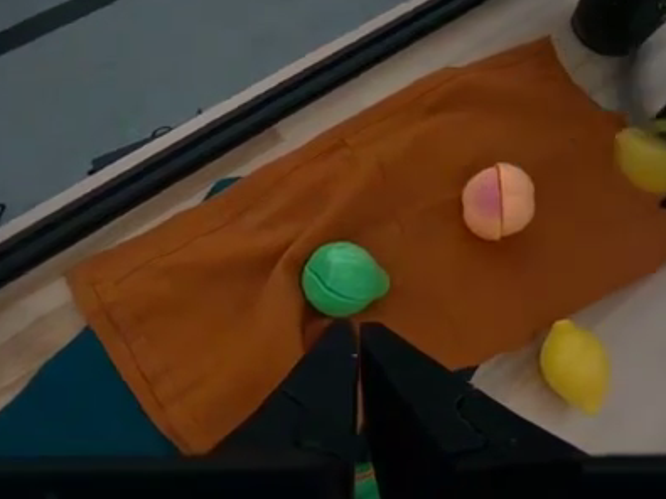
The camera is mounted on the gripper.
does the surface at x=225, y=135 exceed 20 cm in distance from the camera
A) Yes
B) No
A
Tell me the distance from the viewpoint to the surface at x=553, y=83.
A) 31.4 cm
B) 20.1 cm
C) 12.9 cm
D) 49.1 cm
D
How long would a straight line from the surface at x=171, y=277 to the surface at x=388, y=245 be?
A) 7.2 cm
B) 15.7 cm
B
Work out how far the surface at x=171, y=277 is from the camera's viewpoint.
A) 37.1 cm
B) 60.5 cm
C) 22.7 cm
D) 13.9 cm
A
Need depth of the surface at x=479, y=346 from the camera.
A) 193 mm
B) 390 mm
B
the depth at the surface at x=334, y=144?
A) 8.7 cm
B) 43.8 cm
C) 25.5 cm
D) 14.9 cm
B
